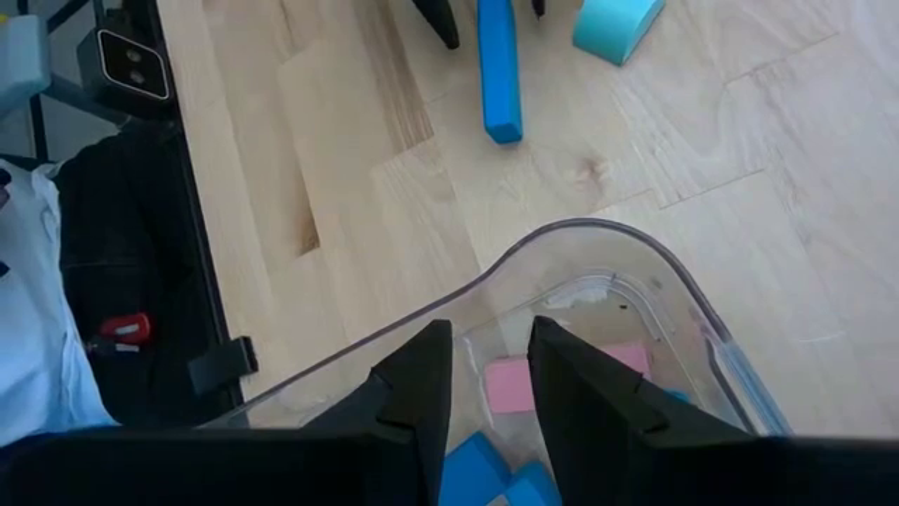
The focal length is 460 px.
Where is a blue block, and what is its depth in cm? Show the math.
Pixel: (500, 97)
Endpoints: (481, 73), (517, 70)
Apparent size = sqrt((517 - 481)^2 + (73 - 70)^2) = 36 px
Actual size: about 1.9 cm
Distance = focal length * actual size / apparent size = 460 * 1.9 / 36 = 24.3 cm
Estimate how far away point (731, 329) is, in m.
0.202
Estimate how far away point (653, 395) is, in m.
0.069
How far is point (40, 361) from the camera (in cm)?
55.2
